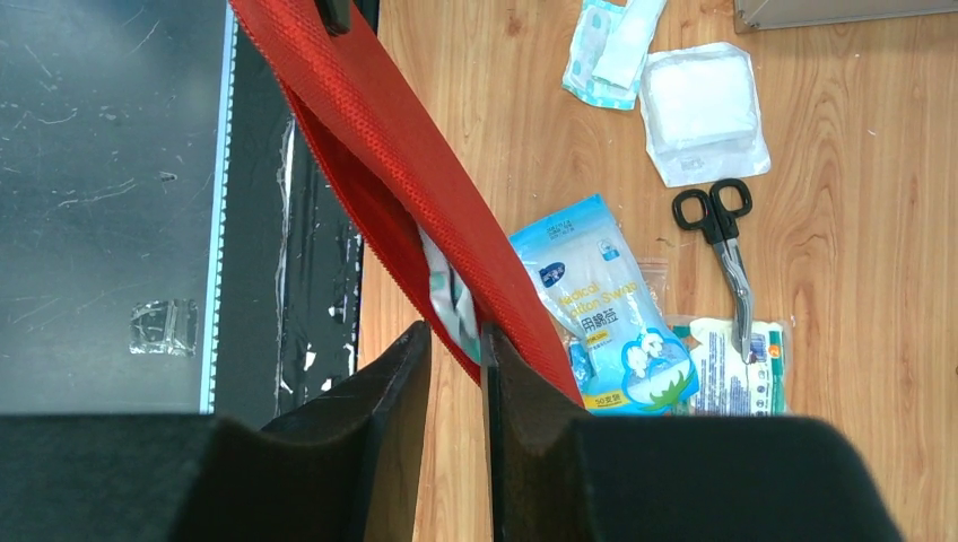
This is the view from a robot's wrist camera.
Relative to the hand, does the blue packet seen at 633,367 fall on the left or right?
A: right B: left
A: right
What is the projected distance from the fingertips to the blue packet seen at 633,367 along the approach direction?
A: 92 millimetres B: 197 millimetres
A: 92 millimetres
